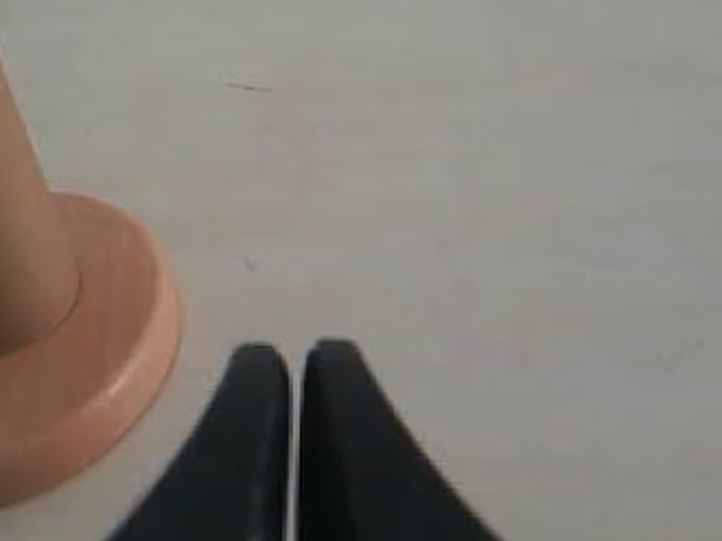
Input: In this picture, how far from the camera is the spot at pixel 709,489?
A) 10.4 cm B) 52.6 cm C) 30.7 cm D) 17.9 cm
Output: C) 30.7 cm
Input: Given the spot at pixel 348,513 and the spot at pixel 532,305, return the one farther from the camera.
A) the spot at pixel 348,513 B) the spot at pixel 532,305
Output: B) the spot at pixel 532,305
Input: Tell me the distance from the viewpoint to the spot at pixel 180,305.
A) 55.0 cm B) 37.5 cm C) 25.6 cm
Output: B) 37.5 cm
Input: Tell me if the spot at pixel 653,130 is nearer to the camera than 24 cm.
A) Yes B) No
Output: B) No
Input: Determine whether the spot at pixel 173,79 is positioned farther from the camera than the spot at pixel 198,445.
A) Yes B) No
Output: A) Yes
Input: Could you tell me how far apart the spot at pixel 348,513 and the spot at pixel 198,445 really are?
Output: 1.6 cm.
